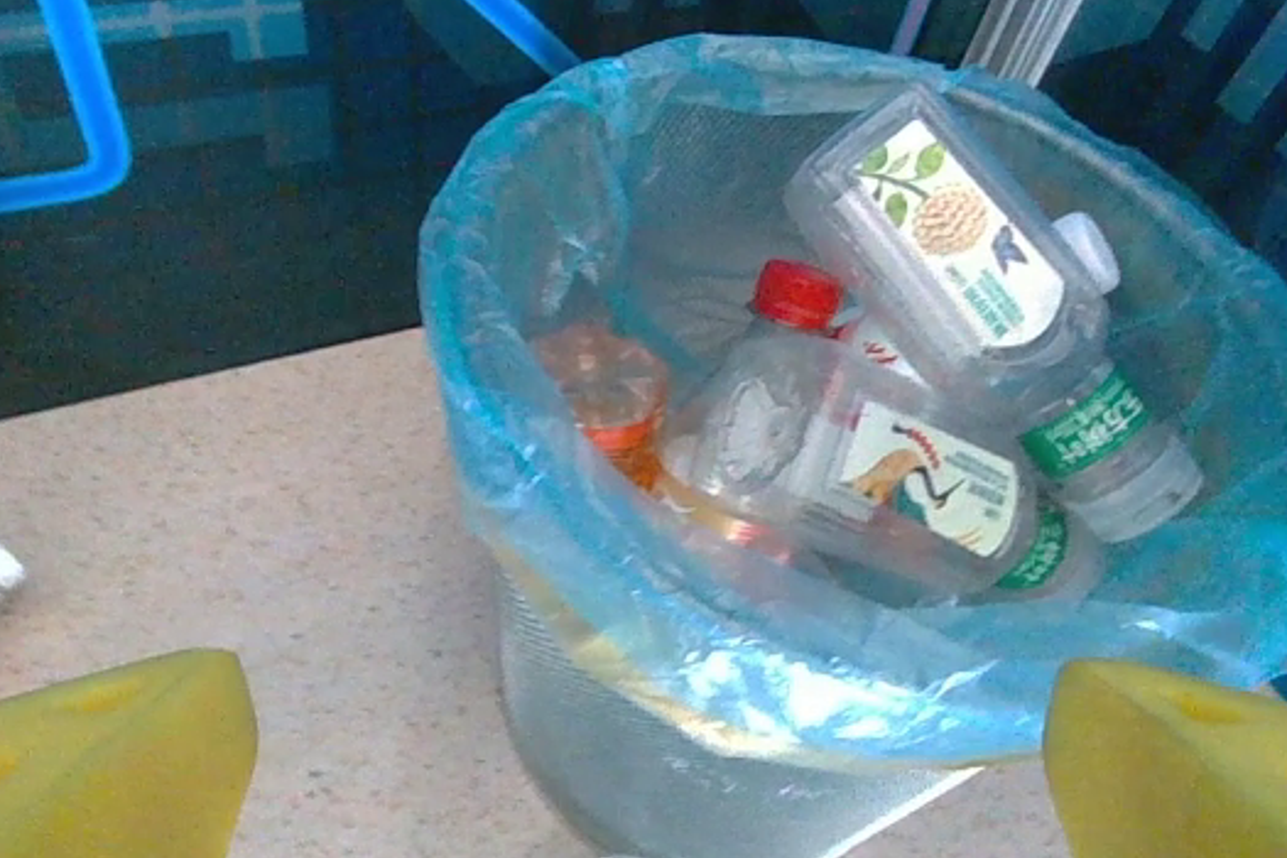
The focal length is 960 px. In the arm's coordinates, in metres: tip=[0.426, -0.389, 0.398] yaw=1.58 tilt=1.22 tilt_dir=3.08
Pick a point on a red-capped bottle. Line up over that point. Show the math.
Red-capped bottle: pixel (780, 420)
Spot straight below the gripper: below the image
Error right in the image ≈ 0.063 m
Error up in the image ≈ 0.142 m
Image right, in the arm's axes = (cos(yaw), sin(yaw)) = (cos(1.58), sin(1.58)) = (-0.009, 1.000)
Image up, in the arm's axes = (-sin(yaw), cos(yaw)) = (-1.000, -0.009)
Move = error right × image right + error up × image up = 0.063 × (-0.009, 1.000) + 0.142 × (-1.000, -0.009) = (-0.143, 0.062) m
Goal = tip + move = (0.426, -0.389) + (-0.143, 0.062) = (0.283, -0.327) m
Distance to move = √((-0.143)² + 0.062²) = 0.156 m
Lined up before the move (within 0.02 m)? 0.156 ≥ 0.02, so no
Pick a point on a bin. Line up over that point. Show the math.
Bin: pixel (491, 383)
Spot straight below the gripper: below the image
Error right in the image ≈ -0.022 m
Error up in the image ≈ 0.119 m
Image right, in the arm's axes = (cos(yaw), sin(yaw)) = (cos(1.58), sin(1.58)) = (-0.009, 1.000)
Image up, in the arm's axes = (-sin(yaw), cos(yaw)) = (-1.000, -0.009)
Move = error right × image right + error up × image up = -0.022 × (-0.009, 1.000) + 0.119 × (-1.000, -0.009) = (-0.119, -0.023) m
Goal = tip + move = (0.426, -0.389) + (-0.119, -0.023) = (0.307, -0.412) m
Distance to move = √((-0.119)² + (-0.023)²) = 0.121 m
Lined up before the move (within 0.02 m)? 0.121 ≥ 0.02, so no
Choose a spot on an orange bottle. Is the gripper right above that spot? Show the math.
Orange bottle: pixel (604, 388)
Spot straight below the gripper: below the image
Error right in the image ≈ 0.017 m
Error up in the image ≈ 0.191 m
Image right, in the arm's axes = (cos(yaw), sin(yaw)) = (cos(1.58), sin(1.58)) = (-0.009, 1.000)
Image up, in the arm's axes = (-sin(yaw), cos(yaw)) = (-1.000, -0.009)
Move = error right × image right + error up × image up = 0.017 × (-0.009, 1.000) + 0.191 × (-1.000, -0.009) = (-0.191, 0.015) m
Goal = tip + move = (0.426, -0.389) + (-0.191, 0.015) = (0.235, -0.374) m
Distance to move = √((-0.191)² + 0.015²) = 0.192 m
Lined up (within 0.02 m)? 0.192 ≥ 0.02, so no
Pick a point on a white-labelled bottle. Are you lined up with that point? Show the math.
White-labelled bottle: pixel (940, 224)
Spot straight below the gripper: below the image
Error right in the image ≈ 0.109 m
Error up in the image ≈ 0.197 m
Image right, in the arm's axes = (cos(yaw), sin(yaw)) = (cos(1.58), sin(1.58)) = (-0.009, 1.000)
Image up, in the arm's axes = (-sin(yaw), cos(yaw)) = (-1.000, -0.009)
Move = error right × image right + error up × image up = 0.109 × (-0.009, 1.000) + 0.197 × (-1.000, -0.009) = (-0.198, 0.107) m
Goal = tip + move = (0.426, -0.389) + (-0.198, 0.107) = (0.228, -0.282) m
Distance to move = √((-0.198)² + 0.107²) = 0.225 m
Lined up (within 0.02 m)? 0.225 ≥ 0.02, so no
